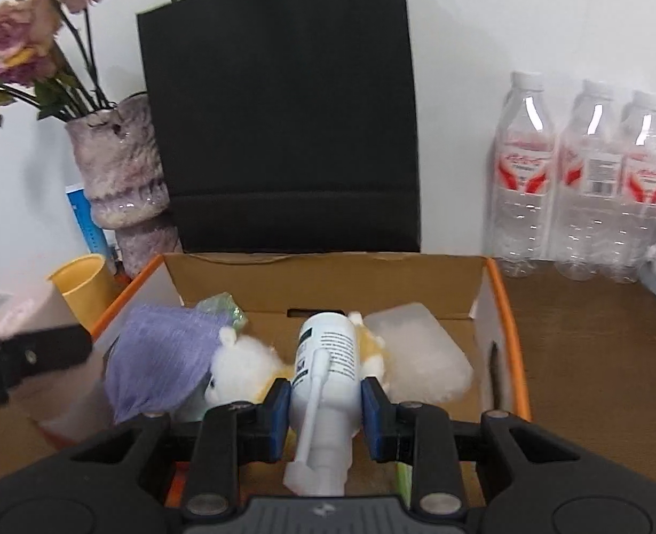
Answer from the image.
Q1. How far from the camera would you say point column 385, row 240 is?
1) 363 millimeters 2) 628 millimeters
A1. 1

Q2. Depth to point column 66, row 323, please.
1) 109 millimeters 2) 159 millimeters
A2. 2

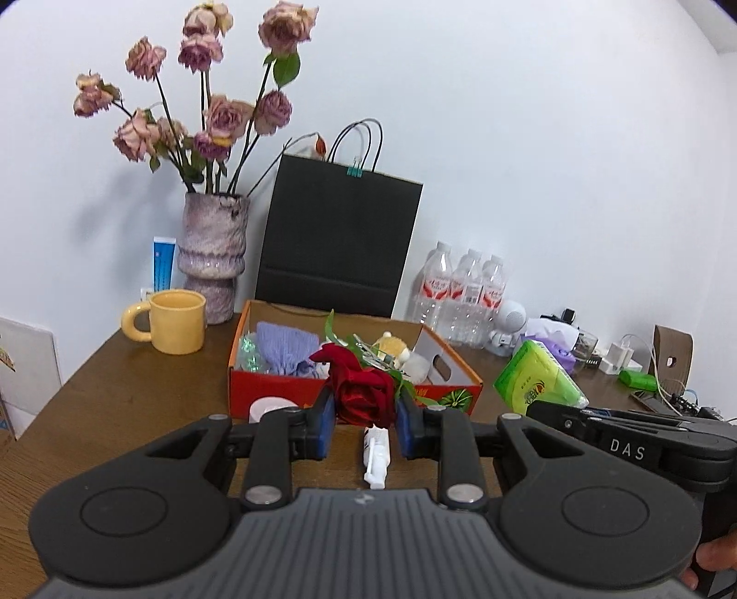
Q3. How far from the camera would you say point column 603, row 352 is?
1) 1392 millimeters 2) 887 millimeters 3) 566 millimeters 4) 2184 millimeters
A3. 2

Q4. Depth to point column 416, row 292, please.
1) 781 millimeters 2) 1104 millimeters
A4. 1

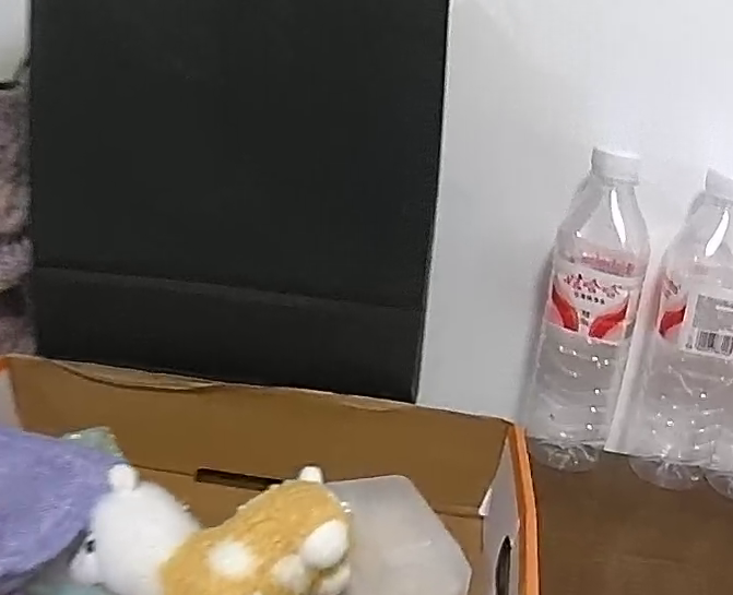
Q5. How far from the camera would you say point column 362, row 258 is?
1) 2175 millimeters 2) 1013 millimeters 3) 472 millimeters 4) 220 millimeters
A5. 3

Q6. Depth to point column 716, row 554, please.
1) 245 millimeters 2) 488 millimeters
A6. 2

